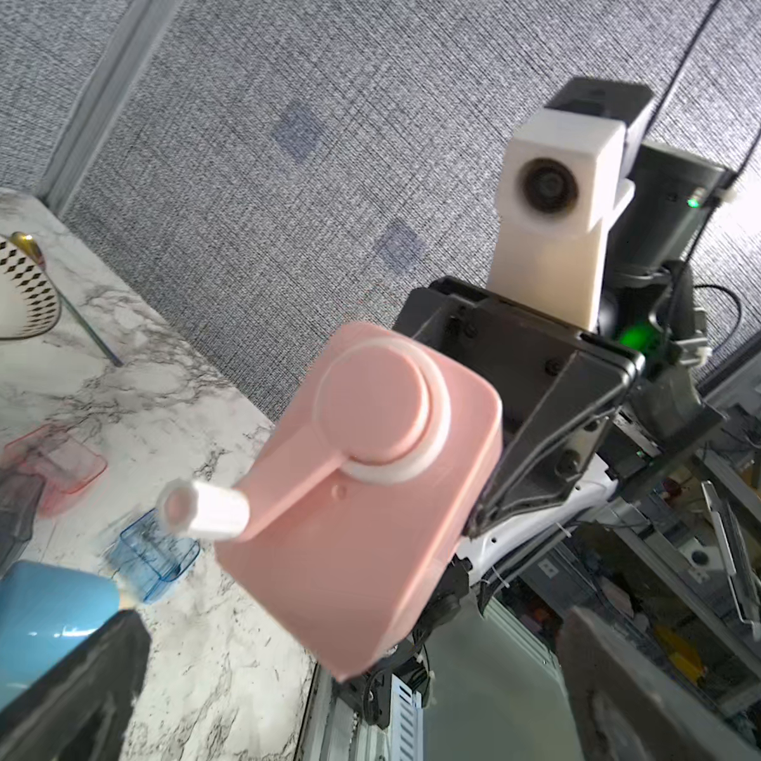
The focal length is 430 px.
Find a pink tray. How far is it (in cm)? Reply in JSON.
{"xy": [58, 461], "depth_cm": 36.8}
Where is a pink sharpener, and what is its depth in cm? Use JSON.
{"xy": [372, 488], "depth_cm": 10.2}
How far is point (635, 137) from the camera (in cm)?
13.6
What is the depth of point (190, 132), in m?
0.675
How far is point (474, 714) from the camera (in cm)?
54.2
